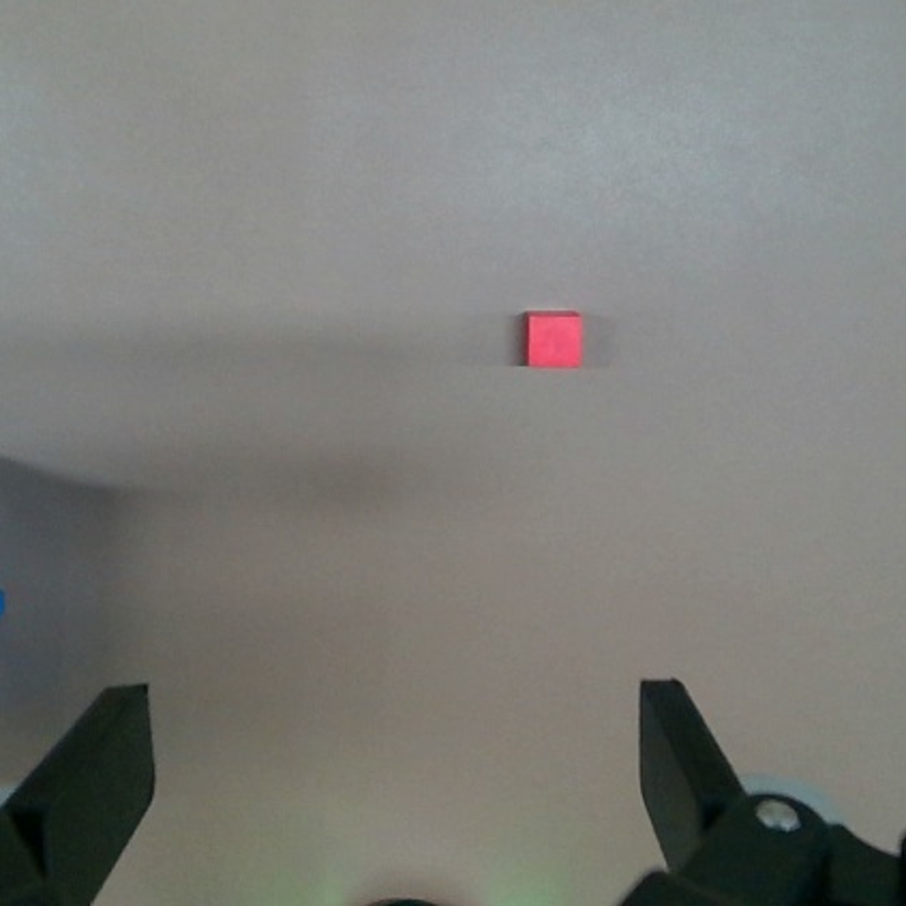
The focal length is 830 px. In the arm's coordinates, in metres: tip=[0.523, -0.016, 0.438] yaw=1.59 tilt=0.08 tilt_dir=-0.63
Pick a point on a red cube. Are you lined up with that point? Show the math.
Red cube: pixel (553, 328)
Going straight down, the gripper lands at: (461, 367)
Gap right in the picture ≈ 0.064 m
Gap up in the picture ≈ 0.031 m
Picture right, in the arm's axes = (cos(yaw), sin(yaw)) = (cos(1.59), sin(1.59)) = (-0.019, 1.000)
Picture up, in the arm's axes = (-sin(yaw), cos(yaw)) = (-1.000, -0.019)
Move = gap right × picture right + gap up × picture up = 0.064 × (-0.019, 1.000) + 0.031 × (-1.000, -0.019) = (-0.032, 0.063) m
New position = tip + move = (0.523, -0.016) + (-0.032, 0.063) = (0.491, 0.047) m
Distance to move = √((-0.032)² + 0.063²) = 0.071 m
Lined up (within 0.02 m)? 0.071 ≥ 0.02, so no
